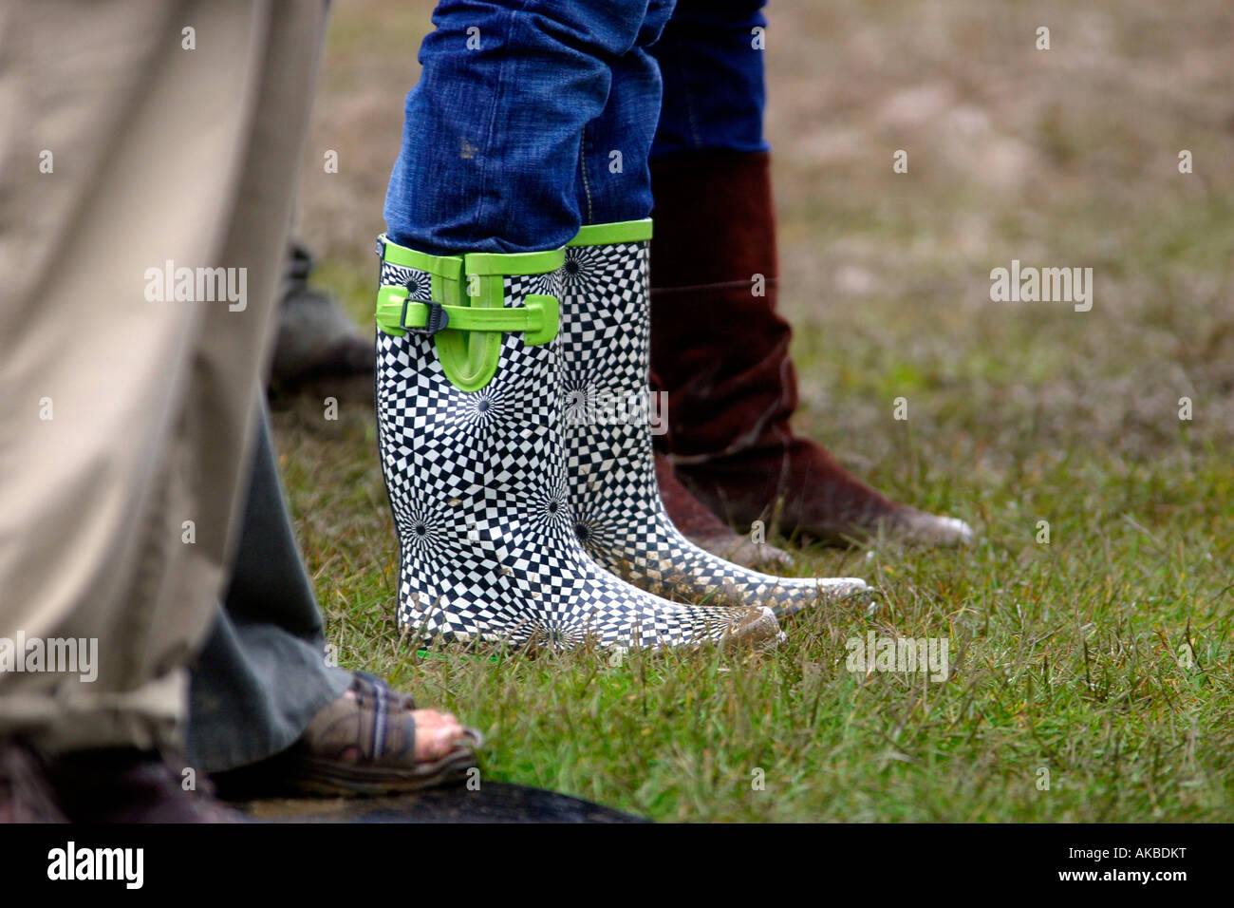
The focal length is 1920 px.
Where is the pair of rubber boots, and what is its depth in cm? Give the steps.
Pixel: (543, 457)
Opposite edges: (383, 238), (654, 646)
Size in the image = sqrt((654 - 383)^2 + (646 - 238)^2) = 490 px
Real size: about 34.4 cm
Distance = focal length * real size / size in the image = 1920 * 34.4 / 490 = 134.8 cm
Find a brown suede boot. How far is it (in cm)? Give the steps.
Pixel: (744, 364)
Opposite edges: (663, 160), (814, 538)
Size in the image = sqrt((814 - 663)^2 + (538 - 160)^2) = 407 px
Real size: about 36.5 cm
Distance = focal length * real size / size in the image = 1920 * 36.5 / 407 = 172.2 cm
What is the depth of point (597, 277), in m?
1.412
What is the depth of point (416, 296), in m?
1.313
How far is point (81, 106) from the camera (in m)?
0.997
